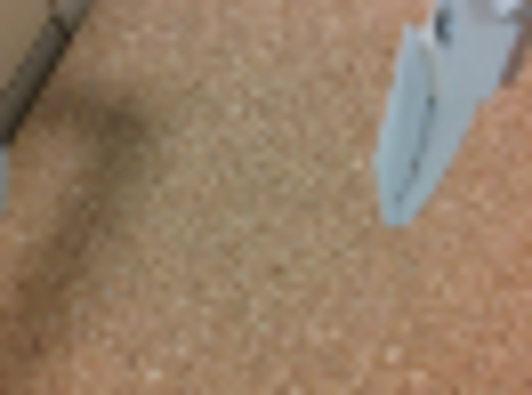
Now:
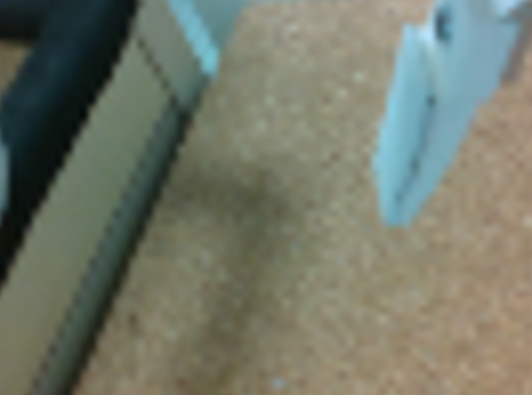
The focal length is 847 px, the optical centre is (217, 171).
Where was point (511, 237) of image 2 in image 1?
[337, 175]
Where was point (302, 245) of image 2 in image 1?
[153, 167]
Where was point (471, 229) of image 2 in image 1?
[304, 165]
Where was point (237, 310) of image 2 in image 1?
[84, 222]
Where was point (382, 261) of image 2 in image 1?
[222, 188]
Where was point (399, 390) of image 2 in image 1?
[215, 306]
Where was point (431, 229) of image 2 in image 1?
[270, 162]
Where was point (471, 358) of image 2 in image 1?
[281, 281]
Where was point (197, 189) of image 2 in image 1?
[66, 105]
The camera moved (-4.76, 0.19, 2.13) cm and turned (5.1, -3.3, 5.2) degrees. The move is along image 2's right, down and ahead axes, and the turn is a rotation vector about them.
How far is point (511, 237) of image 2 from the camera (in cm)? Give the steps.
In image 1: (337, 175)
Lens distortion: small
With the camera's turn undone = (337, 175) rotated by (-5.1, 3.3, -5.2) degrees = (391, 238)
Parallax in x = 391 - 511 = -120 px
Pixels from centre = 391 - 217 = 174 px
Depth = (focal length * move right - pixels from centre * move ahead) / parallax = (847 * (-4.76) - 174 * 2.13) / (-120) = (-4031.72 - 370.62) / (-120) = -4402.34 / (-120) = 36.7 cm
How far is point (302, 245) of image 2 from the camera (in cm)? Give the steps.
In image 1: (153, 167)
Lens distortion: small
With the camera's turn undone = (153, 167) rotated by (-5.1, 3.3, -5.2) degrees = (205, 246)
Parallax in x = 205 - 302 = -97 px
Pixels from centre = 205 - 217 = -12 px
Depth = (focal length * move right - pixels from centre * move ahead) / parallax = (847 * (-4.76) - (-12) * 2.13) / (-97) = (-4031.72 - (-25.56)) / (-97) = -4006.16 / (-97) = 41.3 cm
